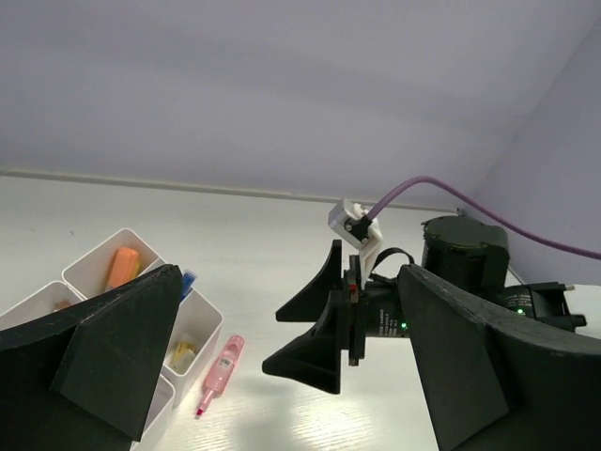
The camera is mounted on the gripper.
### Distance from the jaw tips to the highlighter @ (x=126, y=262) along the approach axis in centimeters? Roughly is fine.
Still 14 cm.

### How far ahead of the fingertips, along the approach axis, is the pink marker @ (x=216, y=381) in centimeters? Roughly is fine.
6 cm along the approach axis.

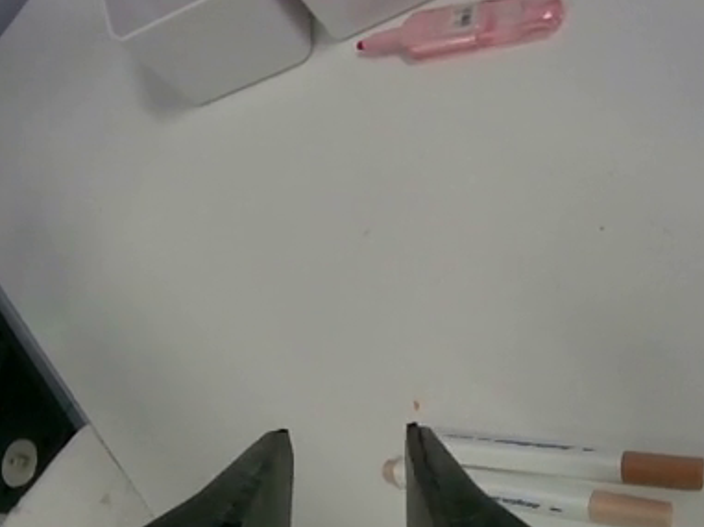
### Distance from the jaw tips to the pink marker @ (x=520, y=19) along the approach axis in centimeters? Roughly is fine.
Still 28 cm.

